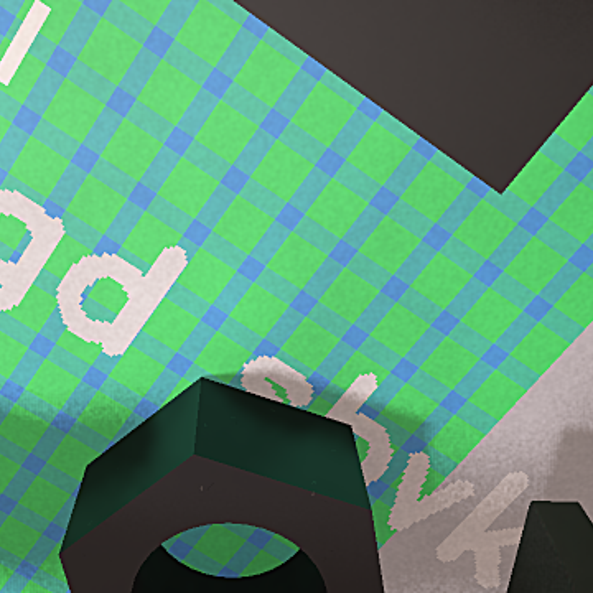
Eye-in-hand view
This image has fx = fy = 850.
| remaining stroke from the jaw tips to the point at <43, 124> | 2.4 centimetres. |
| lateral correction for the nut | Right by 0.4 centimetres. |
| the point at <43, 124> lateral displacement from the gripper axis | Left by 1.9 centimetres. |
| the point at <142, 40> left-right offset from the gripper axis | Left by 0.6 centimetres. |
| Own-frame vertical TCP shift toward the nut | Up. |
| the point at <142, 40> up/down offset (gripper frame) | Up by 5.9 centimetres. |
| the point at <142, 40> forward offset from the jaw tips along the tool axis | 2.5 centimetres. |
